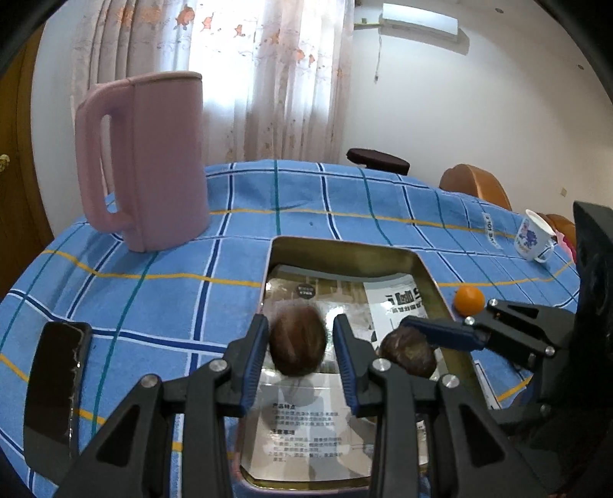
1. Where along the depth axis is the pink jug near (148, 161), counting from the camera?
19.6 cm.
2. depth of the orange near (468, 301)
20.1 cm.
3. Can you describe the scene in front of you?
You are facing a cloth-covered table in a room with a curtained window and chairs on the far side. A shallow metallic tray lined with printed paper sits in front of you, with dark brown, roundish objects at your gripper. A tall pink jug, a small orange fruit, a cup and a shiny black phone-like object are also on the table.
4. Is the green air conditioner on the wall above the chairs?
There is an air conditioner high on the wall above the chairs, but it is white, not green.
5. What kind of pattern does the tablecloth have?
Crisscrossing plaid-like stripes
